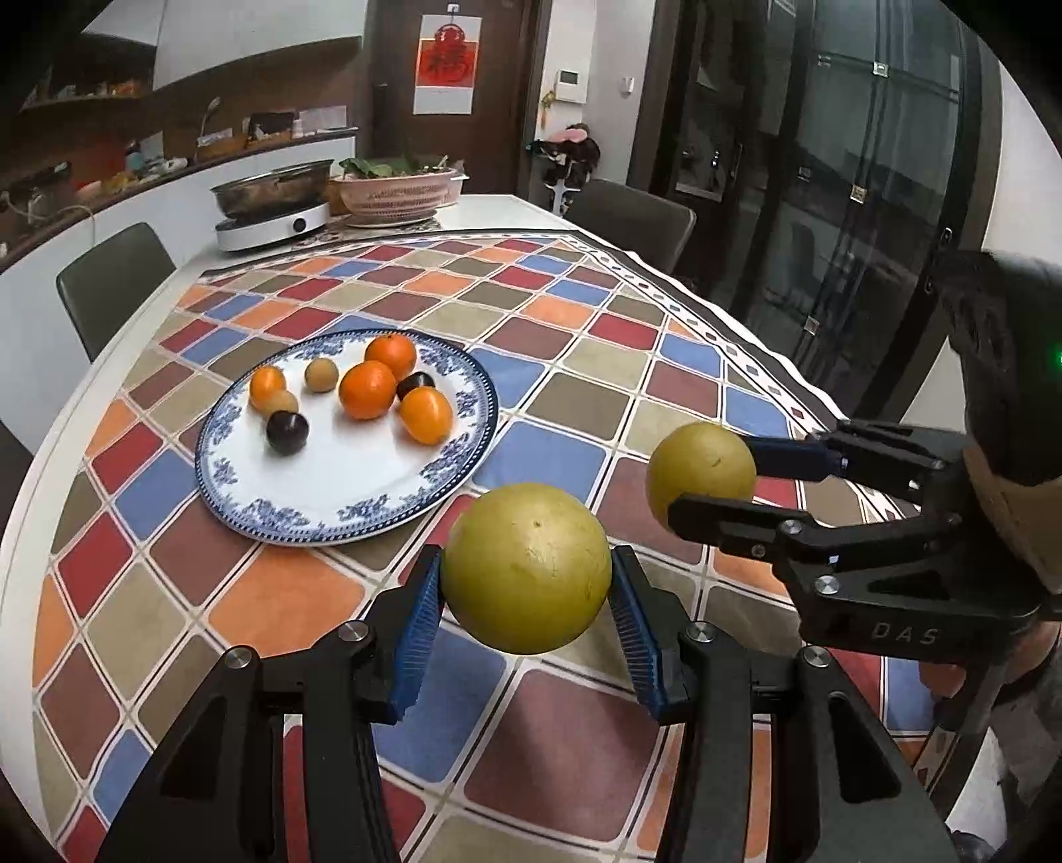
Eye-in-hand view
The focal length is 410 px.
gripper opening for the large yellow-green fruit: 4.5 cm
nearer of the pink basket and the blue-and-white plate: the blue-and-white plate
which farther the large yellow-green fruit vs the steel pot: the steel pot
